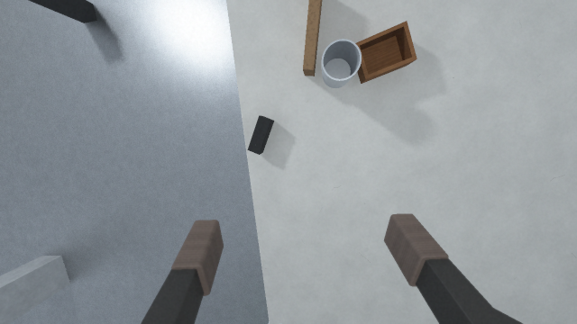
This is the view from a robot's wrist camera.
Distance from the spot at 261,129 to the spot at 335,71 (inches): 6
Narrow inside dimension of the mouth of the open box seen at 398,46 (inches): 2
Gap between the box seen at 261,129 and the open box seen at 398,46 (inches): 7
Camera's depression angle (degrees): 76
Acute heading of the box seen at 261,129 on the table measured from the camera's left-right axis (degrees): 69
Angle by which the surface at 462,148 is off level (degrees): 0
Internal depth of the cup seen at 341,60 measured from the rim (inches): 3
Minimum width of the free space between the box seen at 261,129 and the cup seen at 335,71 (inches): 4
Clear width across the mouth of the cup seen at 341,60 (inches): 2
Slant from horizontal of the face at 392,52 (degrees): 0
